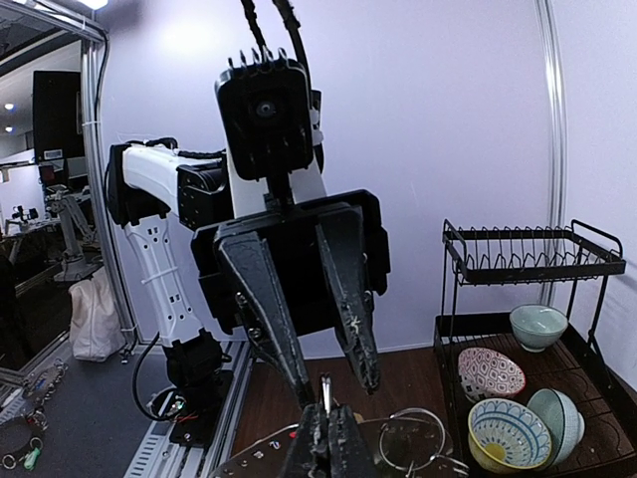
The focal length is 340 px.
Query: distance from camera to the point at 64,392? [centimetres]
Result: About 50.2 centimetres.
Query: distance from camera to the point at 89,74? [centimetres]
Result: About 54.6 centimetres.
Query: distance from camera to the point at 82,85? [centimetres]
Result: About 55.0 centimetres.
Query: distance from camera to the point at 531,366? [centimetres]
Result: About 50.8 centimetres.
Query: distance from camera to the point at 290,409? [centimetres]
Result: About 51.4 centimetres.
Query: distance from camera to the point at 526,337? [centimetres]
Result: About 52.0 centimetres.
